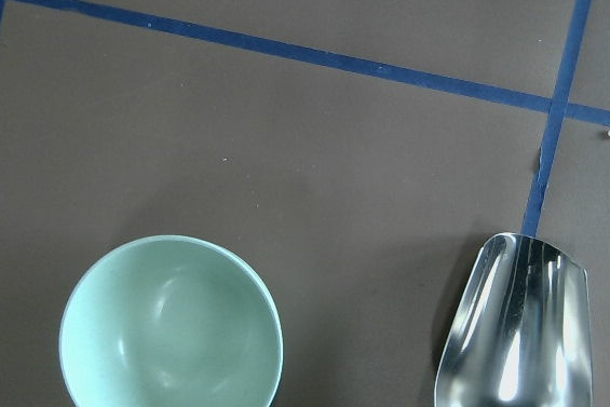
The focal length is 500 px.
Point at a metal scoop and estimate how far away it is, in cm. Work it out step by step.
Location: (513, 381)
Edges: (448, 337), (590, 337)
Span in the image = 590 - 448 = 142 px
Physical span ≈ 9.2 cm
Distance from the camera = focal length * physical span / span in the image = 500 * 9.2 / 142 = 32.4 cm
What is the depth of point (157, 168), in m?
0.352
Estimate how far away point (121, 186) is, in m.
0.353
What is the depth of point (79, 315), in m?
0.308
